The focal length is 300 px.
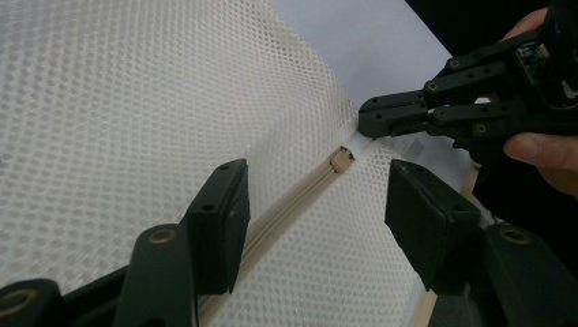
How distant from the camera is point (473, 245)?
7.0 centimetres

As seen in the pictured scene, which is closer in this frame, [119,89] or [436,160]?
[119,89]

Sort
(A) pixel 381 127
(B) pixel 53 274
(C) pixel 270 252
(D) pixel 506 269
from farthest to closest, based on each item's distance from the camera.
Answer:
(A) pixel 381 127, (C) pixel 270 252, (B) pixel 53 274, (D) pixel 506 269

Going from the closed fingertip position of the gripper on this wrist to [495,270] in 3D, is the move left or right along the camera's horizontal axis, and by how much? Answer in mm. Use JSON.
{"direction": "right", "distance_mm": 32}

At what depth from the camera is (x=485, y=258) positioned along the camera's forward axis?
64 millimetres

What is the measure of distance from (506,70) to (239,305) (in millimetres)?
197

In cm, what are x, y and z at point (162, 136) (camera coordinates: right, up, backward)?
(-6.1, 1.3, -14.2)

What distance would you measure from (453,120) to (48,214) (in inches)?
7.87

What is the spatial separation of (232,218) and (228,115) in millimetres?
95

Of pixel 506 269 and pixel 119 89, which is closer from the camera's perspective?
pixel 506 269

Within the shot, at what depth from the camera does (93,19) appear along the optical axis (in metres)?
0.142

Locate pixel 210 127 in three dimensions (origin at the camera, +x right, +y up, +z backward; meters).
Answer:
(-0.041, 0.019, -0.157)

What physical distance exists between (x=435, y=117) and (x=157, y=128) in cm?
15.4

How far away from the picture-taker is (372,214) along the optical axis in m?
0.182

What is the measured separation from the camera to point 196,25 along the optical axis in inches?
6.78

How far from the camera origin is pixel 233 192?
3.28 inches

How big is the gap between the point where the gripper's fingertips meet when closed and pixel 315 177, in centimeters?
5.6

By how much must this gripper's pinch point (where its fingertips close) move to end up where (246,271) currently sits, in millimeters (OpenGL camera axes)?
(-29, -40, -17)

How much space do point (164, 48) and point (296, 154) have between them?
0.092 m

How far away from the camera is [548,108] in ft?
0.505

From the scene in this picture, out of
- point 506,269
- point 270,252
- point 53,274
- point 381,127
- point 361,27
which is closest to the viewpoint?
point 506,269

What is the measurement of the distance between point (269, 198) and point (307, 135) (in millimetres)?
47

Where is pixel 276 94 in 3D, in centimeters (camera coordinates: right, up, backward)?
(-0.8, 4.2, -17.9)

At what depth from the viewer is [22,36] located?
0.123 m

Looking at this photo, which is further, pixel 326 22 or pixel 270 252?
pixel 326 22

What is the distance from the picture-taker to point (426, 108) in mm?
179

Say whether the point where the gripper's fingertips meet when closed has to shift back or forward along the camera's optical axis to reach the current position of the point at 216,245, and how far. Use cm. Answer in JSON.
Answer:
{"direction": "back", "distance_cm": 4.3}
